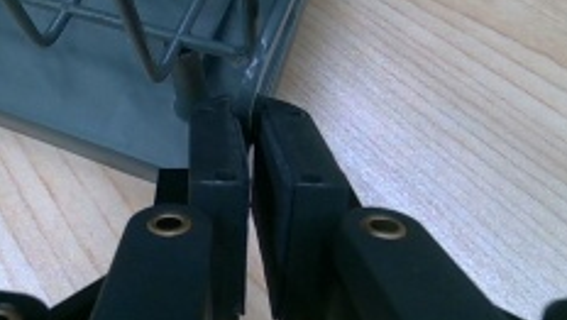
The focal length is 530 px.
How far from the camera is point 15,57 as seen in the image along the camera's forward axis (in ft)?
0.448

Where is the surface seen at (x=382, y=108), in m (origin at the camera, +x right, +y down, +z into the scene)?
(0.027, -0.015, 0.155)

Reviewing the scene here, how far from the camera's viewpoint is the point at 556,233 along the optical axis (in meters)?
0.144

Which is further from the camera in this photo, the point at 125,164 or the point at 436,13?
the point at 436,13

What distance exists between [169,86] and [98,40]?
0.085ft

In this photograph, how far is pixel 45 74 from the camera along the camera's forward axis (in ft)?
0.439

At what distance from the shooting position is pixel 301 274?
7.8cm

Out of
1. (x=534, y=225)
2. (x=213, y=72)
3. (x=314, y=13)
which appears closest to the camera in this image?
(x=213, y=72)

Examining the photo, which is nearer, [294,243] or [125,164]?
[294,243]

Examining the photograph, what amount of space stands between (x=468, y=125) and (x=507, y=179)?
1.7cm

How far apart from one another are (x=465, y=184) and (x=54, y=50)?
0.115 metres

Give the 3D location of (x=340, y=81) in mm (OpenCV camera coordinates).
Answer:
(16, -23, 158)

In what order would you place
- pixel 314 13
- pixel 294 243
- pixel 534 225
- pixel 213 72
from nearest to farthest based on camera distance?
pixel 294 243, pixel 213 72, pixel 534 225, pixel 314 13

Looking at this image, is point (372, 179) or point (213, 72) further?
point (372, 179)

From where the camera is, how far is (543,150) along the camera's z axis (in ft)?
0.500

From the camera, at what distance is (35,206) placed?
139 mm

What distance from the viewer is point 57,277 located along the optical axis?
13.2 centimetres

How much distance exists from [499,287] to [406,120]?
0.047m

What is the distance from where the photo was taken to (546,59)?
16.3cm

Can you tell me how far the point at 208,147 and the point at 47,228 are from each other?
7.6cm

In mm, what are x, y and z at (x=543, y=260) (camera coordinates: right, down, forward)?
(62, 24, 141)

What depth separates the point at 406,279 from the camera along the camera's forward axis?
64mm

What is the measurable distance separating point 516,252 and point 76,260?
11.0 cm
